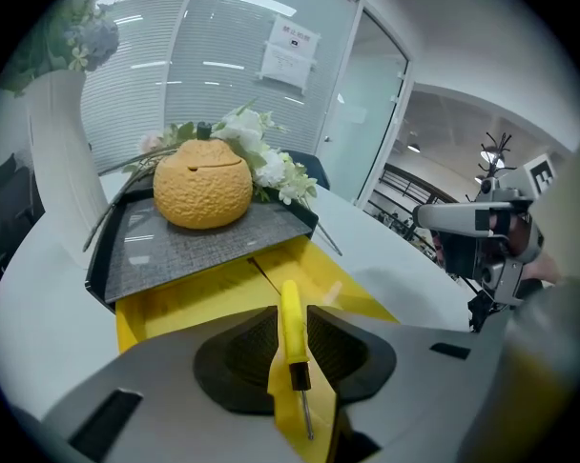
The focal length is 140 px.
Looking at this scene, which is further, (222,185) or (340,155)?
(340,155)

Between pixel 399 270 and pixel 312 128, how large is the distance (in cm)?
116.8

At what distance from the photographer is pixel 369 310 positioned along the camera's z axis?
0.122 metres

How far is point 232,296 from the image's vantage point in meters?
0.136

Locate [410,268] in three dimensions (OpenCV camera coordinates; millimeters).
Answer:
(256, 77, 245)

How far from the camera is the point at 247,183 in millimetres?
129

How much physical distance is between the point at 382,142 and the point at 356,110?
49.6 cm

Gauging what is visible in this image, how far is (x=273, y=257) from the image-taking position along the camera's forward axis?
0.622 feet

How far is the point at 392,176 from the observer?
6.160 ft

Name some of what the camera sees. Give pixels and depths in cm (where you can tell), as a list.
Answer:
- screwdriver [292,343]
- yellow container [188,289]: 12.6 cm

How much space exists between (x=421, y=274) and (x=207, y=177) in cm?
39.0

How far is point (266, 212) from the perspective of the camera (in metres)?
0.170

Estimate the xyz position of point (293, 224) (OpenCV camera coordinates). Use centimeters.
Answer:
(0.4, -0.8, 16.2)

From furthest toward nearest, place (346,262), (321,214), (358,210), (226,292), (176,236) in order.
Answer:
1. (358,210)
2. (321,214)
3. (346,262)
4. (226,292)
5. (176,236)

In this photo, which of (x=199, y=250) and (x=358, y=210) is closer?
(x=199, y=250)

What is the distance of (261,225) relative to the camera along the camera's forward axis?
0.488 ft

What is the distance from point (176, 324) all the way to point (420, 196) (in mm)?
2706

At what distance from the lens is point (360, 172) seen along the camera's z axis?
1.651m
